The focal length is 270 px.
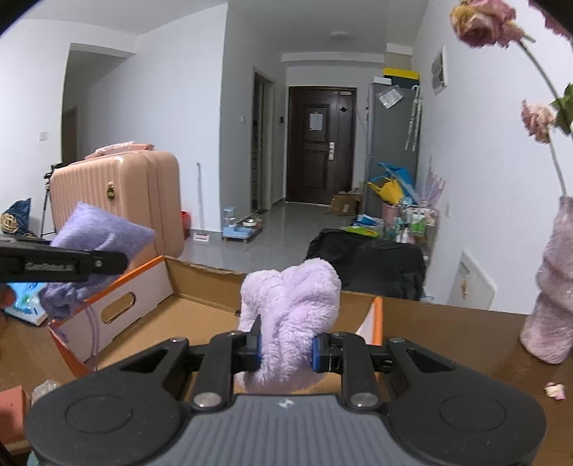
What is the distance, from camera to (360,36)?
2568 mm

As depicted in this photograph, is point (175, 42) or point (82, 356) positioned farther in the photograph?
point (175, 42)

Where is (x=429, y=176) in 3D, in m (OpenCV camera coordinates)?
(1.188, -0.686, 1.935)

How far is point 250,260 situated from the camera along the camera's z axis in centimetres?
251.5

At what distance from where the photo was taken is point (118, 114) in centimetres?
258.3

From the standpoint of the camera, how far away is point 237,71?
7.960 feet

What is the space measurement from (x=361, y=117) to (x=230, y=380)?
470.4cm

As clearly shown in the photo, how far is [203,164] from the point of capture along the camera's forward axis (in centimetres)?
258.9

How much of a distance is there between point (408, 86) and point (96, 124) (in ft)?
13.245

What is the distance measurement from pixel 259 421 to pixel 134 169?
41.9 cm

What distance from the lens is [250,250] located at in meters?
2.730

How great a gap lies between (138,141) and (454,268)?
3.409 m

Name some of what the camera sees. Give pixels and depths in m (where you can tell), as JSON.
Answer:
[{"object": "fuzzy vase", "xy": [552, 297]}, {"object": "desk", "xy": [447, 333], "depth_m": 0.339}, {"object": "fluffy lilac cloth", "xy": [292, 315], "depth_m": 0.117}]

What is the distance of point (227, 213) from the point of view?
2883 mm

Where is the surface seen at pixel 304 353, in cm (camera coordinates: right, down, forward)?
(0.7, 4.0, 10.8)

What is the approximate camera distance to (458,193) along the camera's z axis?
1272 mm

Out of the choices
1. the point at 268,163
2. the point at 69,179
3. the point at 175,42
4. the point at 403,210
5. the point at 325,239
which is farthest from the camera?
the point at 268,163
